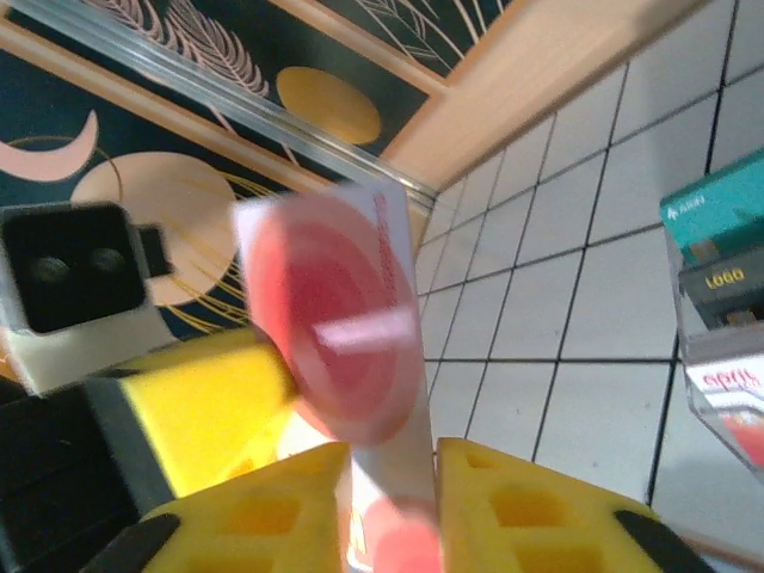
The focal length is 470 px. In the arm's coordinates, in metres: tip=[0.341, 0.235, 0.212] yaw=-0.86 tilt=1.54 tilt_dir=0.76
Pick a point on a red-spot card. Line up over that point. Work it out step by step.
Red-spot card: pixel (345, 322)
Going straight down, the gripper lands at: (392, 465)
Offset right in the image ≈ 0.016 m, after correcting for the viewing angle (in raw pixels, the point is left of the landing spot)
Offset up in the image ≈ 0.015 m
Image right, in the arm's axes = (cos(yaw), sin(yaw)) = (cos(-0.86), sin(-0.86)) = (0.652, -0.758)
Image up, in the arm's axes = (-sin(yaw), cos(yaw)) = (0.758, 0.652)
Move = offset right × image right + offset up × image up = 0.016 × (0.652, -0.758) + 0.015 × (0.758, 0.652) = (0.022, -0.002) m
Goal = tip + move = (0.341, 0.235) + (0.022, -0.002) = (0.363, 0.233) m
Distance to move = √(0.022² + (-0.002)²) = 0.022 m
Lined up already (within 0.02 m)? 0.022 ≥ 0.02, so no
